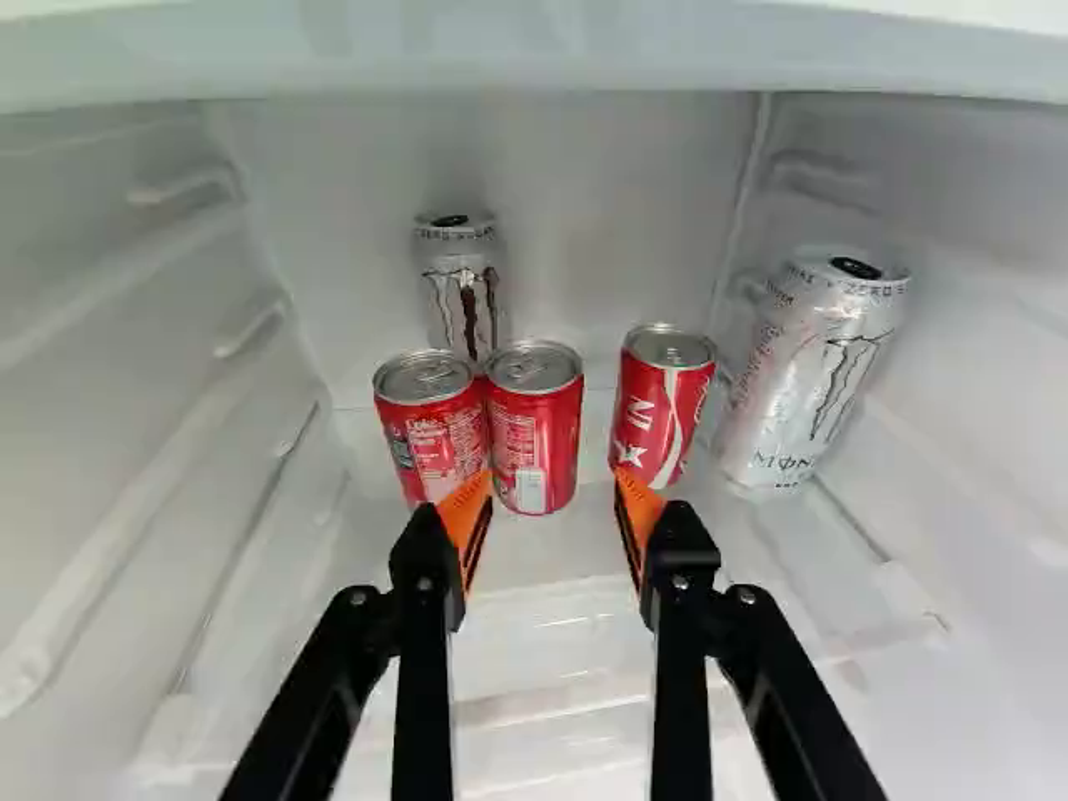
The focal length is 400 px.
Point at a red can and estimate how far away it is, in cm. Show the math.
Position in the image: (428, 392)
Endpoints: (388, 438), (483, 408)
Span in pixels = sqrt((483 - 388)^2 + (438 - 408)^2) = 100 px
True span ≈ 5.2 cm
Distance = focal length * true span / span in pixels = 400 * 5.2 / 100 = 20.8 cm
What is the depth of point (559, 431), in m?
0.223
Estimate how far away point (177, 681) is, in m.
0.183
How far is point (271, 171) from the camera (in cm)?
26.6
